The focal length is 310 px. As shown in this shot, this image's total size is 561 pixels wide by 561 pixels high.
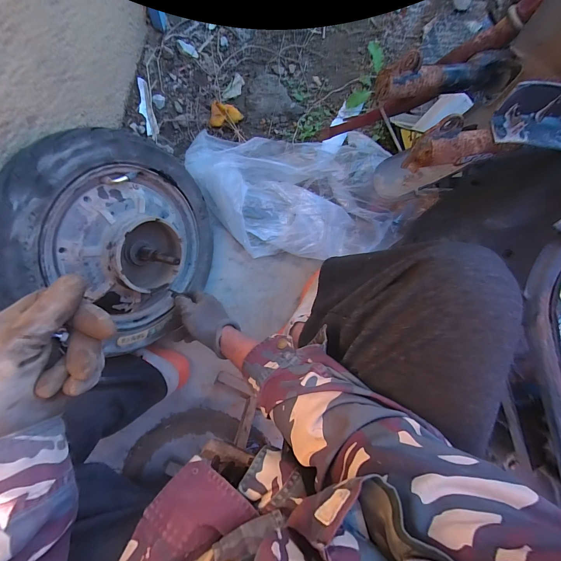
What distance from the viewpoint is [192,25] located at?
723mm

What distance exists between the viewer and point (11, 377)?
213 millimetres

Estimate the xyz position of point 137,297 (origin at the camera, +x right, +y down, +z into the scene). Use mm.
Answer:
(-241, 28, 515)

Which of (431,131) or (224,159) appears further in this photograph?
(224,159)

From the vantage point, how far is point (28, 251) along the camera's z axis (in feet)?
1.244

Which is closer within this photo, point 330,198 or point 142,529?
point 142,529

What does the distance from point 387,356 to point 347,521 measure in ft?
0.481

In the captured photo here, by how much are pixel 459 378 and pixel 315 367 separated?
0.144 metres

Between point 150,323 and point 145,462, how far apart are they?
0.369 m

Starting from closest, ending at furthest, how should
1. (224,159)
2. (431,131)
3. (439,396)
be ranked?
(439,396), (431,131), (224,159)

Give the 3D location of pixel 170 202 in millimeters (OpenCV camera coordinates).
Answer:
(-202, -143, 559)

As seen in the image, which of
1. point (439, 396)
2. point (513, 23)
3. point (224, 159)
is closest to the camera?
point (439, 396)

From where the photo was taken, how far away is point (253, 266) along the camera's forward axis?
2.336ft

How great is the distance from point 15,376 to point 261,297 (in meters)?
0.530

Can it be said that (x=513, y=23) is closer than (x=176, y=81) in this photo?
Yes

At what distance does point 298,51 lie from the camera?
776 millimetres

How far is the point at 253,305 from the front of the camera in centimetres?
72.2

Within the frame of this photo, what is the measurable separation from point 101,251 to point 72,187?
0.301ft

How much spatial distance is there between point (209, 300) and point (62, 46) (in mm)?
432

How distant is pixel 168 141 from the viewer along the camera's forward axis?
726 millimetres

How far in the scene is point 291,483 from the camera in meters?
0.326

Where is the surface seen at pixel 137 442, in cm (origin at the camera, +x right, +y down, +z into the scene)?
(-32.2, 36.4, 68.6)

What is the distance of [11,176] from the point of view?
36.2 centimetres
